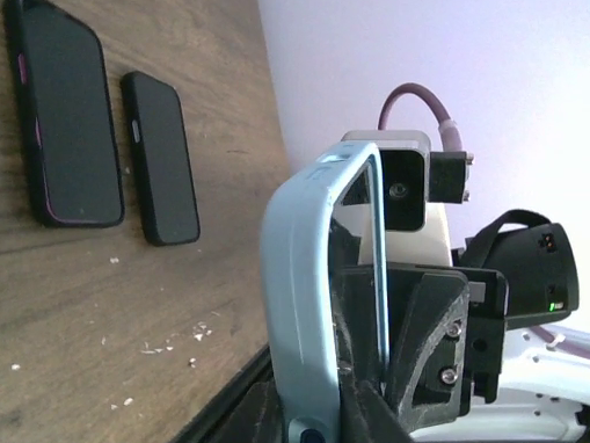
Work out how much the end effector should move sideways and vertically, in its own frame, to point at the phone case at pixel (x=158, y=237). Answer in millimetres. 127 mm left, 85 mm down.
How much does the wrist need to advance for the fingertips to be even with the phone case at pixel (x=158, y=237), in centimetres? About 28 cm.
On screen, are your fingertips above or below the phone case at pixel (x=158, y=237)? Below.
